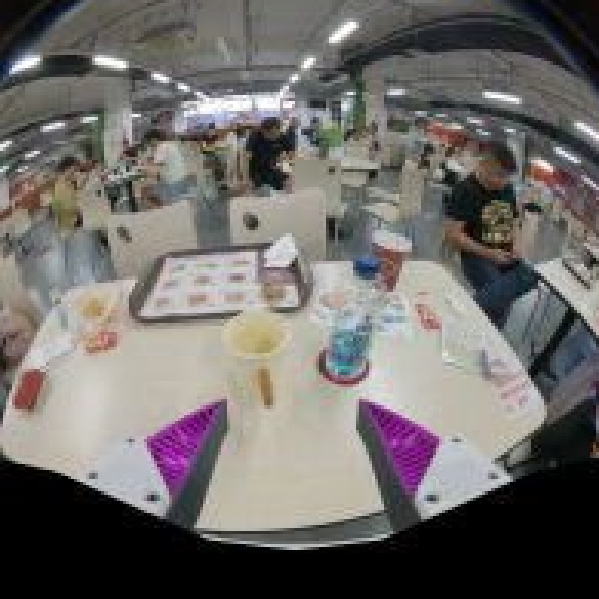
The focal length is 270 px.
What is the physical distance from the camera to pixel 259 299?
572 millimetres

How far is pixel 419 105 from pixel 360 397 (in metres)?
8.065

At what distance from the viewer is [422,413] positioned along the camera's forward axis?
364 mm

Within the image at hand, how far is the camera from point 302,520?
9.41 inches

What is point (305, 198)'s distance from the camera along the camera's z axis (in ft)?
2.874

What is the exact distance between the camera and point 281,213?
86.1cm

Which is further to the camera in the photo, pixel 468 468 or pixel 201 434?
pixel 201 434

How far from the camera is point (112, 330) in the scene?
1.574 feet

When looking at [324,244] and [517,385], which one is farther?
[324,244]

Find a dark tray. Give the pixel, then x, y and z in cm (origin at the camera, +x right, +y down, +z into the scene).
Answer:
[219, 284], at (-18.8, -3.7, 61.3)

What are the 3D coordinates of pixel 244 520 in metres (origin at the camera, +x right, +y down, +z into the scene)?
(-0.066, 0.267, 0.234)

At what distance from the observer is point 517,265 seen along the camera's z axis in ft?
3.242

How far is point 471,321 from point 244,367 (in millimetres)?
523

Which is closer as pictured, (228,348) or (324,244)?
(228,348)

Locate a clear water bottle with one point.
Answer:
(348, 330)

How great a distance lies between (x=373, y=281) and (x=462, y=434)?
28.9 centimetres

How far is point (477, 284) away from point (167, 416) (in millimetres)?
1381

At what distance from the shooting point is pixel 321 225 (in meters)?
0.935

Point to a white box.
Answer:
(284,256)

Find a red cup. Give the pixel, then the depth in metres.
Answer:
(391, 256), 0.552 metres

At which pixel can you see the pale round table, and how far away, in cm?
(296, 456), 31.4 cm

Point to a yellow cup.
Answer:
(256,351)

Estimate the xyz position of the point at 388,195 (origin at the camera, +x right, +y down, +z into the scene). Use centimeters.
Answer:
(88.4, -104.0, 242.4)
